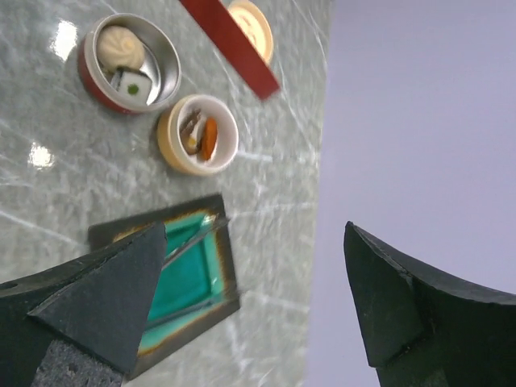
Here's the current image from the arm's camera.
What's the fingertip-to-target distance if the target is the square teal tray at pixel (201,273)?
Options: 19 cm | 76 cm | 38 cm | 153 cm
38 cm
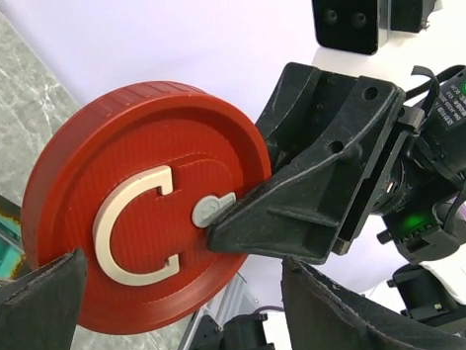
What's the fingertip-to-target distance if the target is the red lid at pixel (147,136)?
Options: 5 cm | 16 cm | 3 cm | 9 cm
5 cm
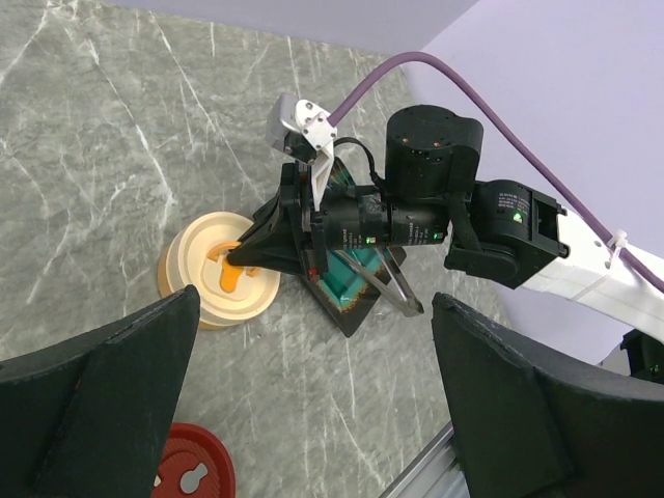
What's the fingertip-to-target distance if the target is the red lid?
Options: 13 cm | 6 cm | 27 cm | 58 cm
27 cm
